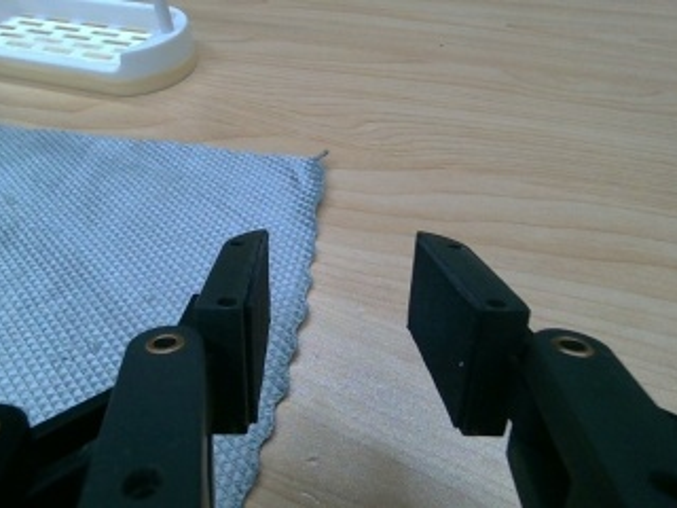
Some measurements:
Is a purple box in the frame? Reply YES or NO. NO
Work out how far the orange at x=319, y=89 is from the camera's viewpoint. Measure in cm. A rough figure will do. No orange in view, so I can't say.
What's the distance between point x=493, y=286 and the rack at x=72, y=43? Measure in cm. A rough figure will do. 31 centimetres
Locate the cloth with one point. x=47, y=265
